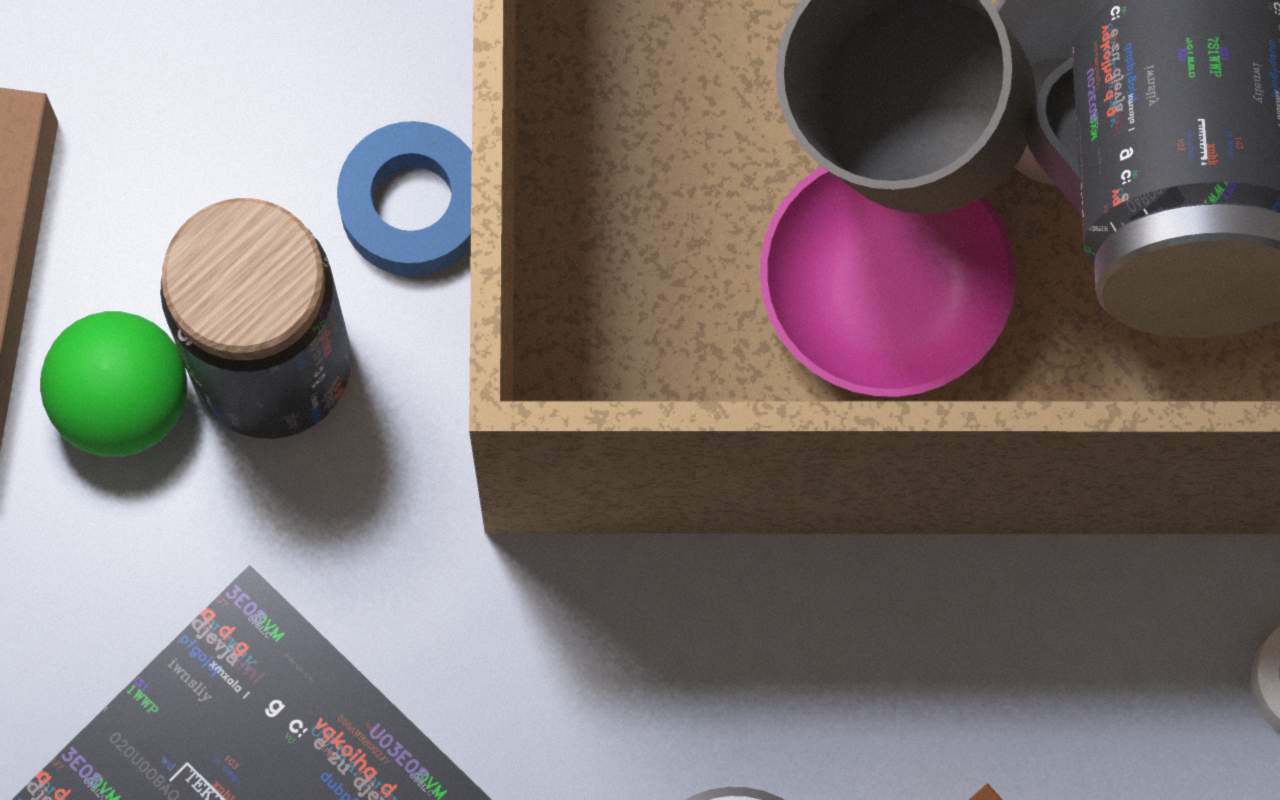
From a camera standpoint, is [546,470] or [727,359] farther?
[727,359]

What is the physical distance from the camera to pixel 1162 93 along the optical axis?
4.632ft

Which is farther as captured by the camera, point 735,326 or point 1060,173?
point 735,326

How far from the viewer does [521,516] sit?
1.550 meters

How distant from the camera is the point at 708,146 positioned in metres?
1.616

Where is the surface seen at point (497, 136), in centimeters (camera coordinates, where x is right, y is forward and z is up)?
(-5.1, 144.2, 9.4)

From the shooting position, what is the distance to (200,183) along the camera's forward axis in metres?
1.614

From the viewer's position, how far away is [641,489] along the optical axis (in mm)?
1505

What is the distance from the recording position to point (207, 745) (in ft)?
5.029

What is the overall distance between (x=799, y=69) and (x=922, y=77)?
0.228 ft

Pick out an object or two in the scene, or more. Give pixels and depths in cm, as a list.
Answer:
- bowl [884, 287]: 159.8 cm

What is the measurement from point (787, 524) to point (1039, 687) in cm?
11.7

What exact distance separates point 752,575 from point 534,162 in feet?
0.619

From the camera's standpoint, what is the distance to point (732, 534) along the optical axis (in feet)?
5.185

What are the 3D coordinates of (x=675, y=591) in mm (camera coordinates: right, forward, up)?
(14, 1575, -75)

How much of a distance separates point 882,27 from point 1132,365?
0.171 m

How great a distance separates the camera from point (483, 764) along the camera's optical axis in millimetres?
1558
